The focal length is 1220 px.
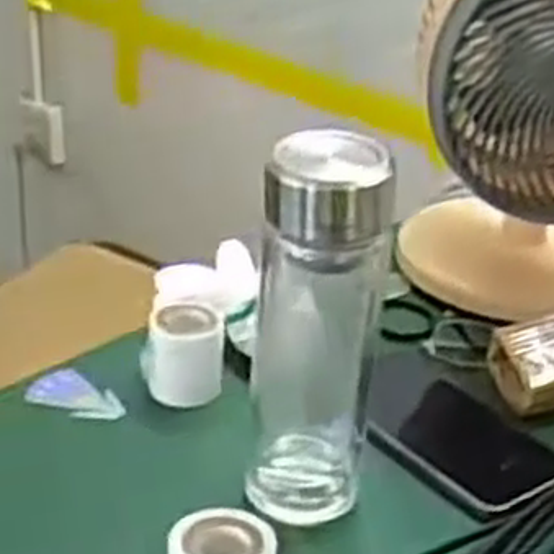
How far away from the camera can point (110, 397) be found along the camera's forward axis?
2.511ft

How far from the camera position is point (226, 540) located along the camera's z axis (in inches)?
22.80

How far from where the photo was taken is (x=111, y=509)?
0.739 m

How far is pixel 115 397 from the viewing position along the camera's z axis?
30.13 inches

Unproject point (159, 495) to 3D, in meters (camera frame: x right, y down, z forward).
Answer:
(-0.072, 0.134, 0.743)

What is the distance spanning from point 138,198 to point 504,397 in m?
1.061

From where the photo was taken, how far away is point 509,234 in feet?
3.145

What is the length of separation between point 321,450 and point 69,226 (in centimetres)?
122.6

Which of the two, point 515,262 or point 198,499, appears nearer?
point 198,499

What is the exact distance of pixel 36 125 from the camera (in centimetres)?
182.6

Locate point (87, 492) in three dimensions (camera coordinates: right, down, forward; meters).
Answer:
(-0.115, 0.131, 0.740)

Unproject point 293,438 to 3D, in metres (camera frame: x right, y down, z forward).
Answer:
(0.009, 0.090, 0.675)

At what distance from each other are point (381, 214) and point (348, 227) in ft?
0.059

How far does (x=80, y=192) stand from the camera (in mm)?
1817

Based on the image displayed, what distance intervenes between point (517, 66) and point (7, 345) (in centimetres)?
98.2

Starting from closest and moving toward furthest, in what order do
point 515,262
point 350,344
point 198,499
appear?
point 350,344 → point 198,499 → point 515,262

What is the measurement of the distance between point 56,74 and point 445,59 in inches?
44.54

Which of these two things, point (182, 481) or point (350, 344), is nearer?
point (350, 344)

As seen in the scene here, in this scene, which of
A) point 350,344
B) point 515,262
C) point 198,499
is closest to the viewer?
point 350,344

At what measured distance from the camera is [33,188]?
1.853 meters

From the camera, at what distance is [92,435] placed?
0.751 meters

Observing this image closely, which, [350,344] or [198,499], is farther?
[198,499]

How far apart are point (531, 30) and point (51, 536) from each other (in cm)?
42.0
